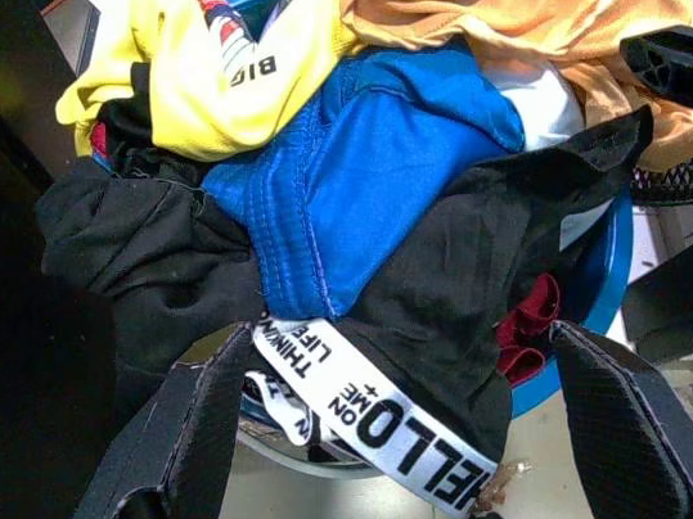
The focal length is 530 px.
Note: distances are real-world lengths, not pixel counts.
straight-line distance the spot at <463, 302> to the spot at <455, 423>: 5.3 cm
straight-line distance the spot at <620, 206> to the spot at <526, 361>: 11.1 cm
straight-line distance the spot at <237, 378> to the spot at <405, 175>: 16.3 cm
